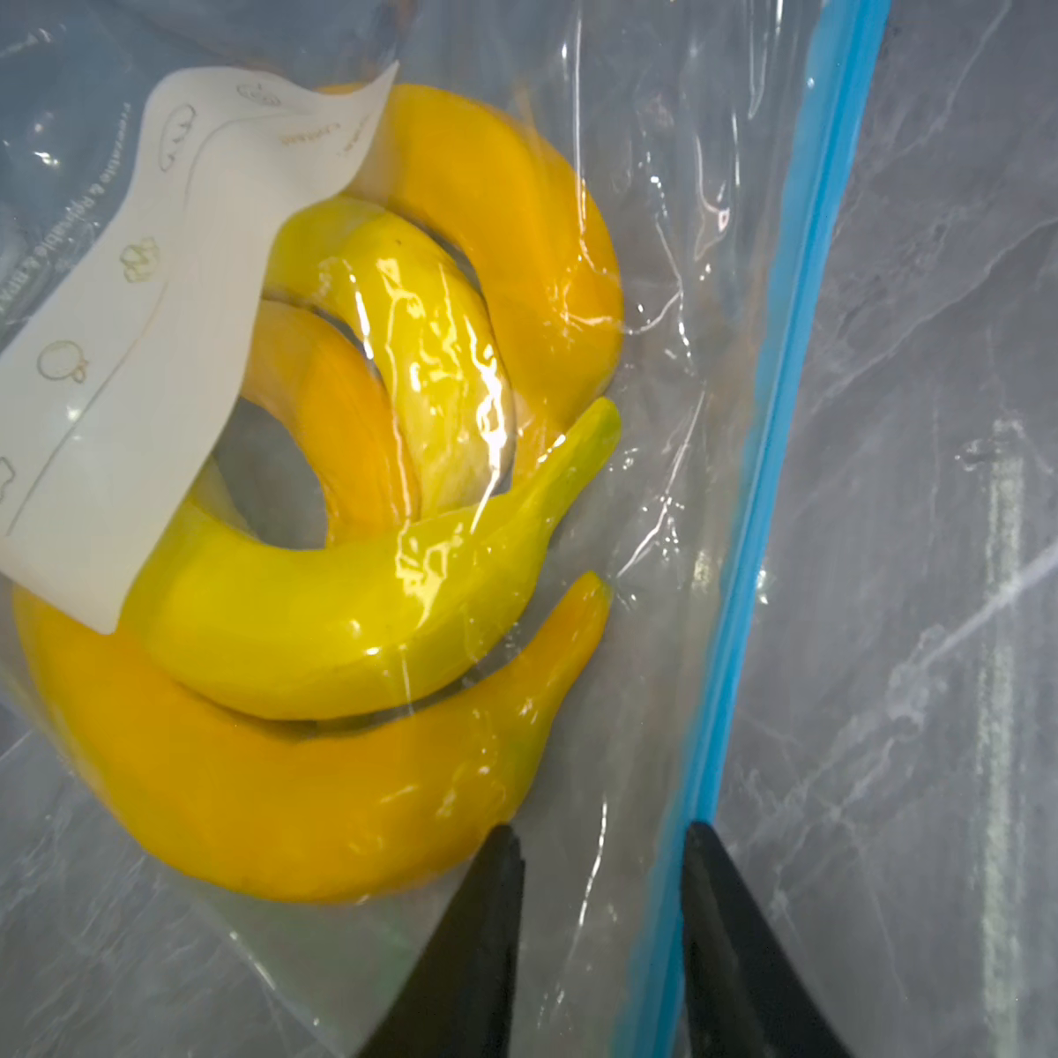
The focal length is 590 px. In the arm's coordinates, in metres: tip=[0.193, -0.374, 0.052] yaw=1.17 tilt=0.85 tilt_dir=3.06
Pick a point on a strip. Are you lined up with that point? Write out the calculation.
Strip: pixel (782, 413)
Spot straight below the gripper: (662, 821)
Error right in the picture ≈ 0.034 m
Error up in the picture ≈ 0.086 m
Picture right, in the arm's axes = (cos(yaw), sin(yaw)) = (cos(1.17), sin(1.17)) = (0.390, 0.921)
Picture up, in the arm's axes = (-sin(yaw), cos(yaw)) = (-0.921, 0.390)
Move = error right × picture right + error up × picture up = 0.034 × (0.390, 0.921) + 0.086 × (-0.921, 0.390) = (-0.066, 0.065) m
Goal = tip + move = (0.193, -0.374) + (-0.066, 0.065) = (0.127, -0.309) m
Length of the move = √((-0.066)² + 0.065²) = 0.093 m
Lined up (within 0.02 m)? 0.093 ≥ 0.02, so no
